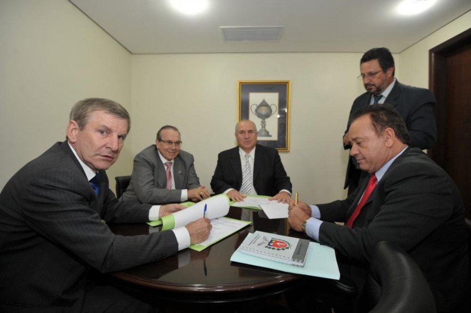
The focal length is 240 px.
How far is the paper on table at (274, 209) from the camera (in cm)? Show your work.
Edge pixels: (260, 208), (289, 206)
Actual span ≈ 19.8 cm
Apparent span = √((289 - 260)² + (208 - 206)²) = 29 px
Depth = focal length × actual span / apparent span = 240 × 19.8 / 29 = 163.9 cm
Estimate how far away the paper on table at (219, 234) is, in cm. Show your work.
Edge pixels: (190, 248), (243, 220)
Actual span ≈ 31.3 cm
Apparent span = √((243 - 190)² + (248 - 220)²) = 60 px
Depth = focal length × actual span / apparent span = 240 × 31.3 / 60 = 125.2 cm
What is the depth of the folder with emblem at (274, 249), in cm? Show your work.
Edge pixels: (241, 242), (307, 255)
Actual span ≈ 27.8 cm
Apparent span = √((307 - 241)² + (255 - 242)²) = 67 px
Depth = focal length × actual span / apparent span = 240 × 27.8 / 67 = 99.6 cm
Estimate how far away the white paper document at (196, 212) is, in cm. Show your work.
Edge pixels: (162, 223), (230, 202)
Actual span ≈ 37.9 cm
Apparent span = √((230 - 162)² + (223 - 202)²) = 71 px
Depth = focal length × actual span / apparent span = 240 × 37.9 / 71 = 128.1 cm
